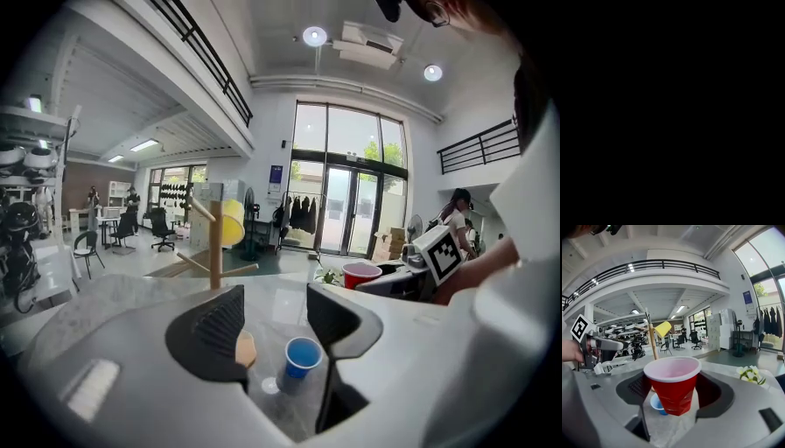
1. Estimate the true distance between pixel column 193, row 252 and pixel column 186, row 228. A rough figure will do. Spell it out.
one hundred twenty-six centimetres
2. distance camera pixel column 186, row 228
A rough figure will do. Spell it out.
three hundred seventy-one centimetres
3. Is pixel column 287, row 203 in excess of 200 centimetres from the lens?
yep
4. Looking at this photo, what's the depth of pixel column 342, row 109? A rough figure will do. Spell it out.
three hundred eight centimetres
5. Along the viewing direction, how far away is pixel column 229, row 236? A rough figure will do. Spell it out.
twenty-four centimetres
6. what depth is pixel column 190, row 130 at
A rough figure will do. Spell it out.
two hundred twenty-six centimetres
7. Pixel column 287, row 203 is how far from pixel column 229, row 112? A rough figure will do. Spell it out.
two hundred twenty-three centimetres
